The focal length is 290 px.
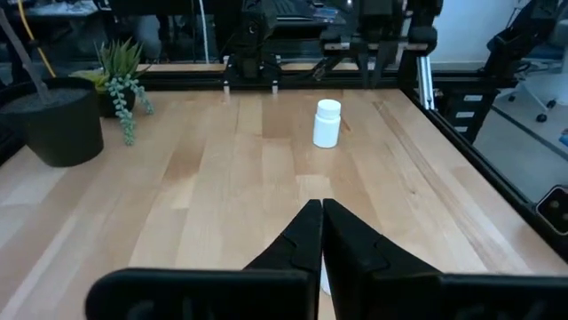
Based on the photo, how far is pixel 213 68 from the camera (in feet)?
2.34

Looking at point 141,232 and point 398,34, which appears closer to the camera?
point 141,232

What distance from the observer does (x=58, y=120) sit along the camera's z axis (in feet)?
1.19

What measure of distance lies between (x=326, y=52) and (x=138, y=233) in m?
0.42

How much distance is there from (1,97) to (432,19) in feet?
2.38

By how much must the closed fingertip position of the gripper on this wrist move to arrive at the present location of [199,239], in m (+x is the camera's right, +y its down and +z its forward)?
(-0.107, 0.065, 0.208)

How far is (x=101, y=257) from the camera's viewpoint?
0.30 m

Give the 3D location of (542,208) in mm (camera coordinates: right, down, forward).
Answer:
(303, 54, 337)

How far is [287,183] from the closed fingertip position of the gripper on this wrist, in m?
0.29

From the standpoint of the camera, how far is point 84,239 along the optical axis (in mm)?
313

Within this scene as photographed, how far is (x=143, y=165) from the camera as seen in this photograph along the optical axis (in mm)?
419

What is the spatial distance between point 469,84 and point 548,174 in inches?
63.06

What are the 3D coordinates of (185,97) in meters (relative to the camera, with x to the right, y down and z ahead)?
(-0.213, -0.138, 0.601)

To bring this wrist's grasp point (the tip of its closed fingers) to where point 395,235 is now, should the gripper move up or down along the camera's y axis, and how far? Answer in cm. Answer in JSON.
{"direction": "down", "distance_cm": 6.4}

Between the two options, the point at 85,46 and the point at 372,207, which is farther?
the point at 85,46

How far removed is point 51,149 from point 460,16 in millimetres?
3148

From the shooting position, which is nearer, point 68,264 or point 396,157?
point 68,264

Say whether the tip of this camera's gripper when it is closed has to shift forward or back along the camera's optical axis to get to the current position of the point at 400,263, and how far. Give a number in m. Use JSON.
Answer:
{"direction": "back", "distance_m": 0.049}

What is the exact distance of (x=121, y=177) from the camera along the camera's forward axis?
39.7cm

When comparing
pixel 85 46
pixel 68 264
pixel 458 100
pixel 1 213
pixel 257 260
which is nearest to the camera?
pixel 257 260

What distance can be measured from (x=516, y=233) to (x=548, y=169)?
6.547 ft

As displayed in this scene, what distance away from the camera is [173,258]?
0.977ft

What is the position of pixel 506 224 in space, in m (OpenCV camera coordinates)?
(0.267, 0.074, 0.346)

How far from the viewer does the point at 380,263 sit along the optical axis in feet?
0.20

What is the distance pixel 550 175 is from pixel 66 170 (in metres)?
2.33

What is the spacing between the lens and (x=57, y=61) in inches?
79.36

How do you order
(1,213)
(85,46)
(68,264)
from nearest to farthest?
(68,264)
(1,213)
(85,46)
